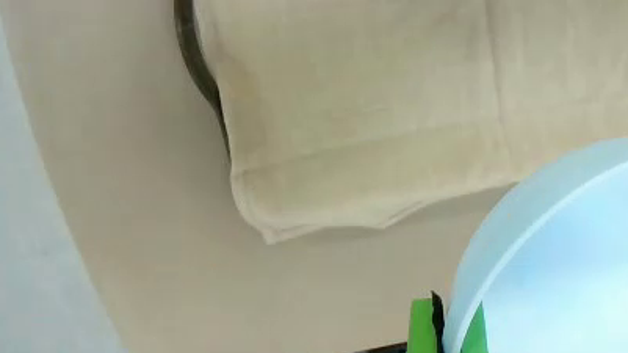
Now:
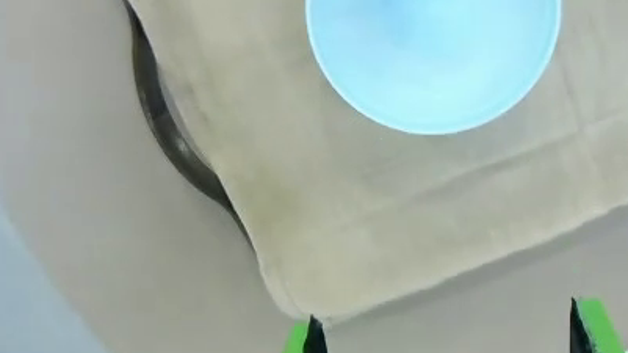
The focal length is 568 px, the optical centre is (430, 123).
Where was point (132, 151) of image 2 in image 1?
[151, 56]
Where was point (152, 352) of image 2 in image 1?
[113, 233]
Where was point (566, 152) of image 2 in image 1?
[486, 134]
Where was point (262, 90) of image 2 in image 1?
[270, 31]
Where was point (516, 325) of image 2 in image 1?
[418, 272]
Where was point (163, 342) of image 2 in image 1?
[125, 226]
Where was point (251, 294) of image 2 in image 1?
[213, 196]
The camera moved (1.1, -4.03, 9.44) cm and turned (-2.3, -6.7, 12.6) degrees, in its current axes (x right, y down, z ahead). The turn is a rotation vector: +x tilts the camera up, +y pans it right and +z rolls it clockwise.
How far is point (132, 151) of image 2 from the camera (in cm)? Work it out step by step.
Match in image 1: (151, 56)
Lens distortion: too large to triangulate
Estimated depth ≈ 30.6 cm
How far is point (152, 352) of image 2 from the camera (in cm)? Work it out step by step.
Match in image 1: (113, 233)
Lens distortion: too large to triangulate
Estimated depth ≈ 35.4 cm
